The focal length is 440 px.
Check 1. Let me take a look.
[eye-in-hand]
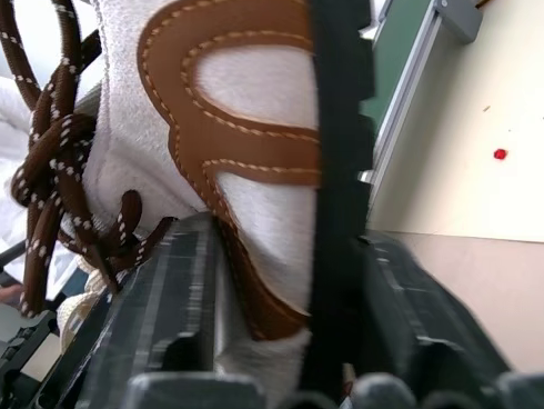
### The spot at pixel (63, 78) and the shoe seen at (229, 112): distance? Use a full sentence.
The actual distance between the spot at pixel (63, 78) and the shoe seen at (229, 112) is close to 4.4 cm.

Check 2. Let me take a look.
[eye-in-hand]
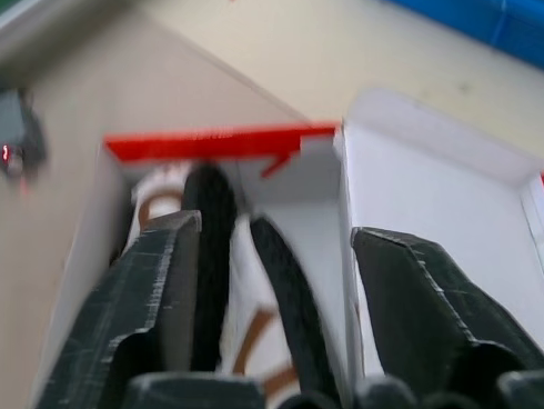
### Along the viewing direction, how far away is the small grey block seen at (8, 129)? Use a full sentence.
The small grey block seen at (8, 129) lies at roughly 33.8 cm from the camera.

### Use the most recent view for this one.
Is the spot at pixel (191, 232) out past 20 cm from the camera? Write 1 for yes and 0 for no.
0

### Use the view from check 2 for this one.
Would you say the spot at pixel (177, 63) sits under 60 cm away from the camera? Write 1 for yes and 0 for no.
1

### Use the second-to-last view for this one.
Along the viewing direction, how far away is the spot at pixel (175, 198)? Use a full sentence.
Looking through the camera, the spot at pixel (175, 198) is about 10.0 cm away.

